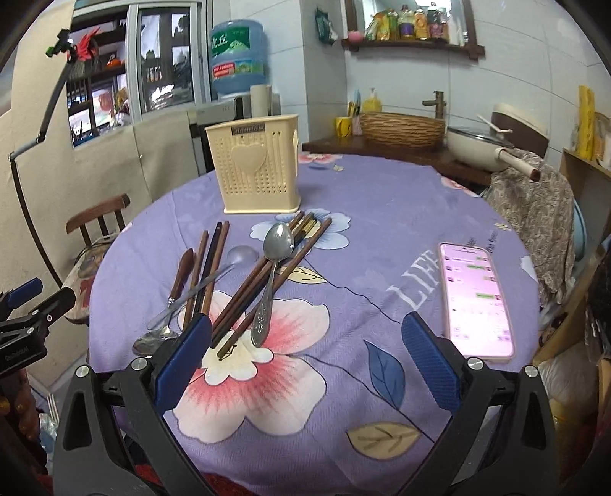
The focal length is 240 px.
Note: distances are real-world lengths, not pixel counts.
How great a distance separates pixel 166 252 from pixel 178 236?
4.2 centimetres

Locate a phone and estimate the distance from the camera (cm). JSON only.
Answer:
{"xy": [476, 301], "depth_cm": 18.3}

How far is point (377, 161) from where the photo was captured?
62.7 centimetres

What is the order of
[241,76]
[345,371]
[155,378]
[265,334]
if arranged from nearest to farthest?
[155,378]
[345,371]
[265,334]
[241,76]

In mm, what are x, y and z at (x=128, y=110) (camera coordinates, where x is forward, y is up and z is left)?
(726, 640, 829)

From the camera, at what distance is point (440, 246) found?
10.20 inches

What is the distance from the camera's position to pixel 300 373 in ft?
0.503

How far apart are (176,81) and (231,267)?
1214mm

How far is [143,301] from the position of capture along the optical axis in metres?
0.222

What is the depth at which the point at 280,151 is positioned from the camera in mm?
323

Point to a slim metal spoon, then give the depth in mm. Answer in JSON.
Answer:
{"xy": [214, 279], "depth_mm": 249}

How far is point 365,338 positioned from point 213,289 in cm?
16.5

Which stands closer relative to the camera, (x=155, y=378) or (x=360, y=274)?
(x=155, y=378)

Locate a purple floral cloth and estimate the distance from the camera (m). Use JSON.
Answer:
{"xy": [382, 214], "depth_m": 0.354}

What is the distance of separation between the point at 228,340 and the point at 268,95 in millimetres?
935

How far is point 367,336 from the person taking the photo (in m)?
0.176

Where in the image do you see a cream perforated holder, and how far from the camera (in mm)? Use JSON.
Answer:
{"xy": [258, 168], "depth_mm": 341}

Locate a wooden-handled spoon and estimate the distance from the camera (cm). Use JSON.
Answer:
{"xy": [176, 286], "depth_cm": 23.7}

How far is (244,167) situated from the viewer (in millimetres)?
341

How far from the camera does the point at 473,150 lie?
0.577 metres

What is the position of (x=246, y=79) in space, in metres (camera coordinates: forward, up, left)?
(0.836, 0.747, 0.262)

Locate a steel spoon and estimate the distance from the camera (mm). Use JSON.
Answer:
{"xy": [273, 260], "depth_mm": 268}

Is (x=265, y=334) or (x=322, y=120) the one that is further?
(x=322, y=120)
